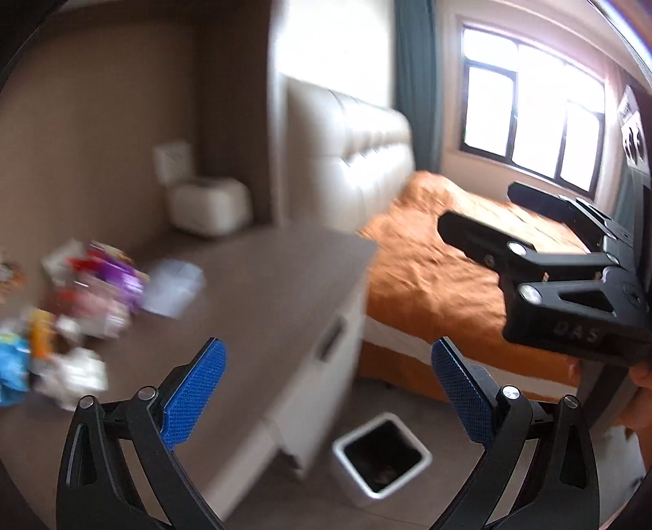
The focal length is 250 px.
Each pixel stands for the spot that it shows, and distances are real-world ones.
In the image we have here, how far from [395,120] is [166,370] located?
169.0 cm

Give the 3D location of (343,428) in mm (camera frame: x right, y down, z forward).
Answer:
(71, 611, 850)

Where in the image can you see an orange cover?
[448,261]

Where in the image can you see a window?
(530, 110)

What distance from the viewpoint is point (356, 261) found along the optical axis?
1.259 ft

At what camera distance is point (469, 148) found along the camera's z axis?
185.0cm

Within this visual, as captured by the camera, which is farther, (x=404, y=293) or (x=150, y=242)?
(x=404, y=293)

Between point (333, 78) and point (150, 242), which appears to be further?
point (333, 78)

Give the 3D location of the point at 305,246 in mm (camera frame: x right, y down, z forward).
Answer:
(-33, -44, 420)

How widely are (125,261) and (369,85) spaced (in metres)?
1.601

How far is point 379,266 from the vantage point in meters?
0.843

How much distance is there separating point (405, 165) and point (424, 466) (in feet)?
5.631

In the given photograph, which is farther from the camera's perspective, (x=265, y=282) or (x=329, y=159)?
(x=329, y=159)

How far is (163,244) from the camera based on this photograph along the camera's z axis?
43.1 cm

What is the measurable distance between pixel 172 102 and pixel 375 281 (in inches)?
29.29

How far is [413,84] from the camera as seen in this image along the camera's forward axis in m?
1.635

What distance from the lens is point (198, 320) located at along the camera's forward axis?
27.0cm

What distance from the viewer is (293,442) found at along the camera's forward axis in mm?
348

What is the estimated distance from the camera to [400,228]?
111.0 centimetres
